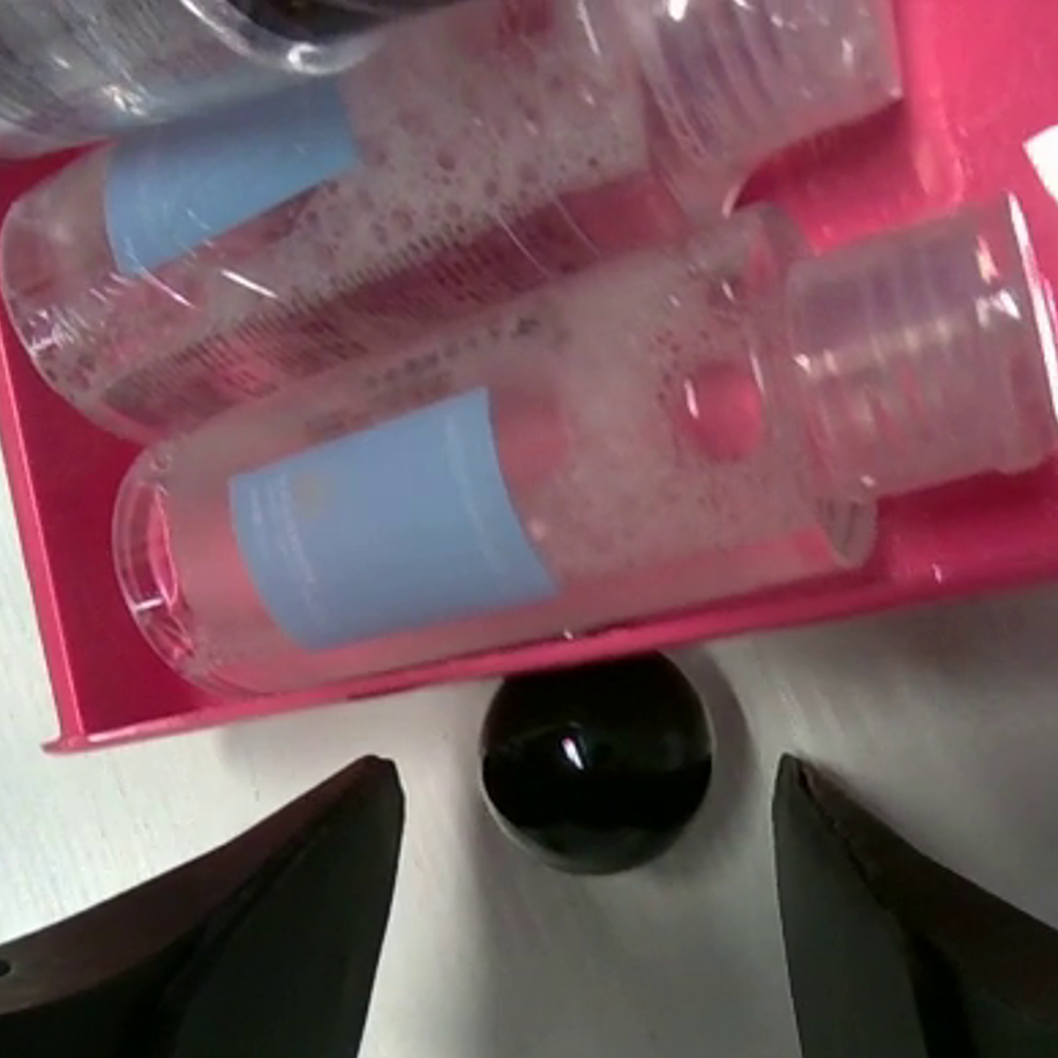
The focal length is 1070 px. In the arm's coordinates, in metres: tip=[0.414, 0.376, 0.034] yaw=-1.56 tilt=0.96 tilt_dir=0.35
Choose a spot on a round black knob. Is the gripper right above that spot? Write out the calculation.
Round black knob: at (595, 756)
Spot straight below the gripper: (585, 784)
Gap right in the picture ≈ 0.013 m
Gap up in the picture ≈ 0.006 m
Picture right, in the arm's axes = (cos(yaw), sin(yaw)) = (cos(-1.56), sin(-1.56)) = (0.011, -1.000)
Picture up, in the arm's axes = (-sin(yaw), cos(yaw)) = (1.000, 0.011)
Move = gap right × picture right + gap up × picture up = 0.013 × (0.011, -1.000) + 0.006 × (1.000, 0.011) = (0.006, -0.013) m
Goal = tip + move = (0.414, 0.376) + (0.006, -0.013) = (0.420, 0.363) m
Distance to move = √(0.006² + (-0.013)²) = 0.014 m
Lined up (within 0.02 m)? 0.014 < 0.02, so yes
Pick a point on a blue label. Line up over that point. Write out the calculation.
Blue label: at (377, 533)
Spot straight below the gripper: (585, 784)
Gap right in the picture ≈ -0.007 m
Gap up in the picture ≈ 0.031 m
Picture right, in the arm's axes = (cos(yaw), sin(yaw)) = (cos(-1.56), sin(-1.56)) = (0.011, -1.000)
Picture up, in the arm's axes = (-sin(yaw), cos(yaw)) = (1.000, 0.011)
Move = gap right × picture right + gap up × picture up = -0.007 × (0.011, -1.000) + 0.031 × (1.000, 0.011) = (0.031, 0.007) m
Goal = tip + move = (0.414, 0.376) + (0.031, 0.007) = (0.445, 0.383) m
Distance to move = √(0.031² + 0.007²) = 0.032 m
Lined up to begin with (within 0.02 m)? 0.032 ≥ 0.02, so no
